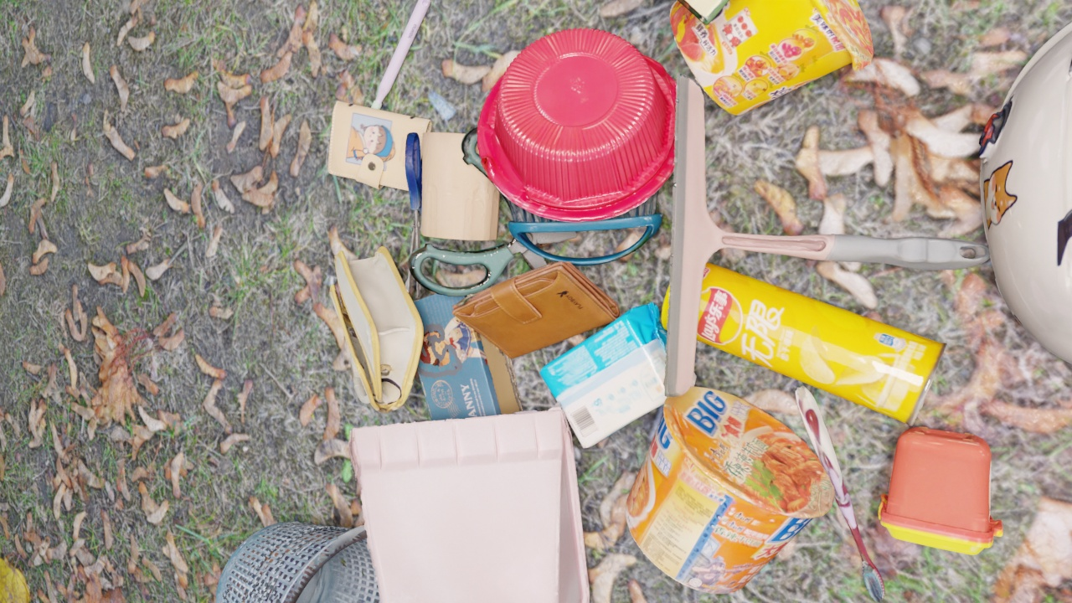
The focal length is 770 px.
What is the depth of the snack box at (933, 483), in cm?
57.9
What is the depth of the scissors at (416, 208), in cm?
80.6
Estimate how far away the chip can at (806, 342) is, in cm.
63.4
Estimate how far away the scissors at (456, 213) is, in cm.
74.6
